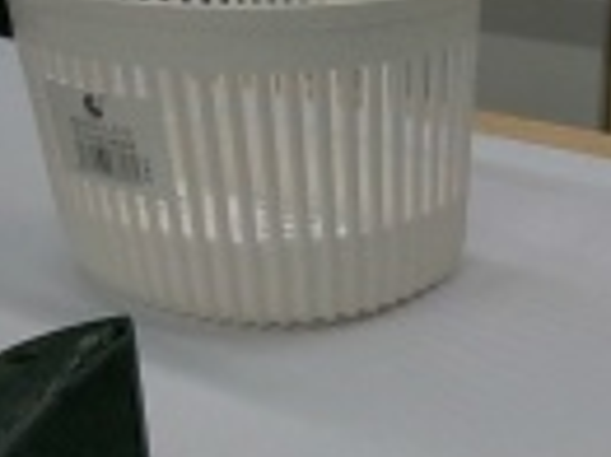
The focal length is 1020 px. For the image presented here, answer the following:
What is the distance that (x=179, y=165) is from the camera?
30.7 cm

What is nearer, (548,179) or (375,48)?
(375,48)

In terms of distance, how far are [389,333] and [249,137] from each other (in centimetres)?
7.4

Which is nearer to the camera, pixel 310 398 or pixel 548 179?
pixel 310 398

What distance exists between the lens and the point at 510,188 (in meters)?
0.431

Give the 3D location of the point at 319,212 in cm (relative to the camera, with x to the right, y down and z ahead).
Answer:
(0.5, -0.5, 30.9)

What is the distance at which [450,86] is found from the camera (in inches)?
12.52

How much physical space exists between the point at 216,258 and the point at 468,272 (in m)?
0.092

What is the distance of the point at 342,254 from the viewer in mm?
316

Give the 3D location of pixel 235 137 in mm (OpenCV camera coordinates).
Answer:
(-18, -25, 299)

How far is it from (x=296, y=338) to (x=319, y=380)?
1.07 inches

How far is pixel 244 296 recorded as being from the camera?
0.321m

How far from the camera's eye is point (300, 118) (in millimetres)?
296

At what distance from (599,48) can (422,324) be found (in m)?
1.294

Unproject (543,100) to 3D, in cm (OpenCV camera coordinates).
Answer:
(38.2, -20.7, 160.5)

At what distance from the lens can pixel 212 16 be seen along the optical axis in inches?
11.15

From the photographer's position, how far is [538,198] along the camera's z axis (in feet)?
1.373

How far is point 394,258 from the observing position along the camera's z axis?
0.326m

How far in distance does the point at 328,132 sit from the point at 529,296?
0.093 metres

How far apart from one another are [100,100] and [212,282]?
2.44 inches
